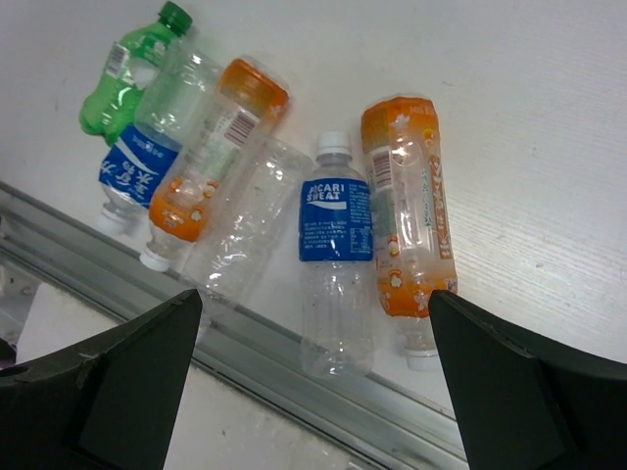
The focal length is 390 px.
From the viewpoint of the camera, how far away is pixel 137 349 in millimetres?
99

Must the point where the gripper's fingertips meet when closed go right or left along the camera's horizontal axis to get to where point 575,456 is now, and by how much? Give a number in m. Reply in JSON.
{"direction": "right", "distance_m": 0.047}

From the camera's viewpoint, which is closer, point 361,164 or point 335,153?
point 335,153

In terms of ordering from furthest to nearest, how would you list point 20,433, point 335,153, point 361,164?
point 361,164, point 335,153, point 20,433

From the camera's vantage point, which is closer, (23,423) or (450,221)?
(23,423)

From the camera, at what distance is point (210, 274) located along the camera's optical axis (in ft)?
1.321

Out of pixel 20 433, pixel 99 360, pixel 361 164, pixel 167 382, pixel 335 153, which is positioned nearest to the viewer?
pixel 20 433

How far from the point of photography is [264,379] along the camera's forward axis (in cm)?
38.3

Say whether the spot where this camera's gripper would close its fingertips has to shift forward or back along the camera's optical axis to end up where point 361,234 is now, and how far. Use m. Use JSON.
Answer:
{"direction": "forward", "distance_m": 0.167}

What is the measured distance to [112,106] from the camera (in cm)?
38.9

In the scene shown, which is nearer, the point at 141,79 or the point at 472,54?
the point at 472,54

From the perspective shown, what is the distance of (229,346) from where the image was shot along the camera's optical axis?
39.4 cm

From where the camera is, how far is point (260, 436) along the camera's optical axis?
1.233 ft

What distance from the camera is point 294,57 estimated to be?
0.390 m

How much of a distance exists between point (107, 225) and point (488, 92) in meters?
0.388

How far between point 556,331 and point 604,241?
83 millimetres

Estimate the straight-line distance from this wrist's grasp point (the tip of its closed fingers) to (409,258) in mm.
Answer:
163

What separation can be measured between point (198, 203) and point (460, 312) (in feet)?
0.941

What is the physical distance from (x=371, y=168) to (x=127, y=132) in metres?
0.237

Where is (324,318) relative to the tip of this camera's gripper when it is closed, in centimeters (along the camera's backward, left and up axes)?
(-19.8, -0.8, -4.9)

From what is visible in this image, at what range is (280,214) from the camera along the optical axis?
0.385 meters

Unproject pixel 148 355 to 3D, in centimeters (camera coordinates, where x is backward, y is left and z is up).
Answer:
(-10.5, 4.7, -3.3)

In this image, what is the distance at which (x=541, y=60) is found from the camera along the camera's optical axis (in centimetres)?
32.9

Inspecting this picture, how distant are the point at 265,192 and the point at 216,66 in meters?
0.131

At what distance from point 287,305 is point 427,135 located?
0.669 feet

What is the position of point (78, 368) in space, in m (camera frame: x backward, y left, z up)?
(-0.077, 0.048, -0.026)

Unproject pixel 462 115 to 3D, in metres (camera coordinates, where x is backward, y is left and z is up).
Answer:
(-0.344, -0.130, 0.110)
